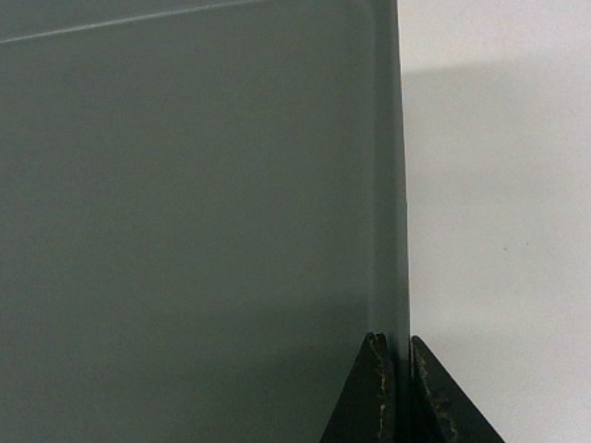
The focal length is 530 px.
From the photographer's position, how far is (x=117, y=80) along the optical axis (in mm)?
181

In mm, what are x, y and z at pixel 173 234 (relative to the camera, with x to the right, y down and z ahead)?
(-30, 3, 135)

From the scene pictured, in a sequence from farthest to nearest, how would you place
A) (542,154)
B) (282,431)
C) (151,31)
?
1. (542,154)
2. (151,31)
3. (282,431)

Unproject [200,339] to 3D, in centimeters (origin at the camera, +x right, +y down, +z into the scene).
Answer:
(-2.1, 2.6, 11.8)

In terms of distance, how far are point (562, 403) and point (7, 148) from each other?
0.697 feet

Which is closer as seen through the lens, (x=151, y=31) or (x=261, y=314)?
(x=261, y=314)

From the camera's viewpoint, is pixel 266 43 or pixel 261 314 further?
pixel 266 43

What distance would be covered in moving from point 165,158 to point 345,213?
0.056m

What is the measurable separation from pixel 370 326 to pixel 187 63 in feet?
0.372

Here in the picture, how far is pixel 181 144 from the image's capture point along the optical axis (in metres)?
0.155

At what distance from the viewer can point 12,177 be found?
0.163 meters

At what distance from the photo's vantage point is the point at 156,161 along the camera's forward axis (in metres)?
0.152

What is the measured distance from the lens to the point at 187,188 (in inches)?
5.62

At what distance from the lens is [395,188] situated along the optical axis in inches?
4.82

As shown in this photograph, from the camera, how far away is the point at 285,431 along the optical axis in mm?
103

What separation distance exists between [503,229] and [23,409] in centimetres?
19.3

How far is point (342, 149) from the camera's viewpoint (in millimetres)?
139

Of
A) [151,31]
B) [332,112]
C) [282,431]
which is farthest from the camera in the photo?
[151,31]

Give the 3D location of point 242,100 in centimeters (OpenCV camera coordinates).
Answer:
(-1.5, -3.6, 16.0)

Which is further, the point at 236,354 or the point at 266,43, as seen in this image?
the point at 266,43

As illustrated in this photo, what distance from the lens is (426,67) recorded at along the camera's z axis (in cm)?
28.9
